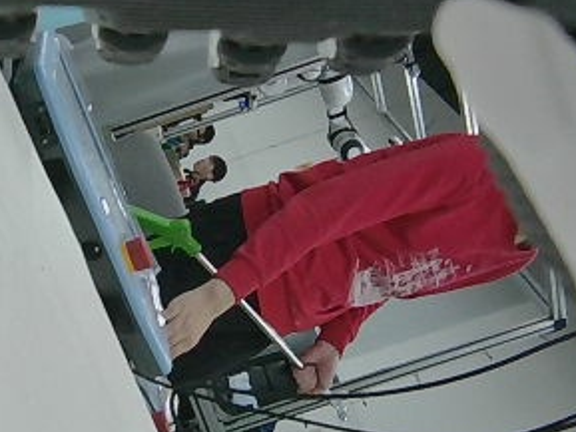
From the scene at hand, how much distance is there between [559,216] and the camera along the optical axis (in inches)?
3.47

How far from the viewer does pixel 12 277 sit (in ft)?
1.346

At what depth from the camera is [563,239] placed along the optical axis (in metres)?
0.089

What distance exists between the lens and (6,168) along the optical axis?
47.6 centimetres

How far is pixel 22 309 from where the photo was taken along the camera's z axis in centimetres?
40.8

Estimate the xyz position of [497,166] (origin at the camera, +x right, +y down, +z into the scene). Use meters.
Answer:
(0.020, -0.005, 0.092)

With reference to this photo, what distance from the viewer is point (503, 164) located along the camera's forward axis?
9.1 centimetres

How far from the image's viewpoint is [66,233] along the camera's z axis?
608 mm

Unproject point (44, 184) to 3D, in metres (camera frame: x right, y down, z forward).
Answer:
(-0.158, -0.021, 0.587)

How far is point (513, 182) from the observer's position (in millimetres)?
91

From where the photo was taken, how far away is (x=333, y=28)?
0.326ft
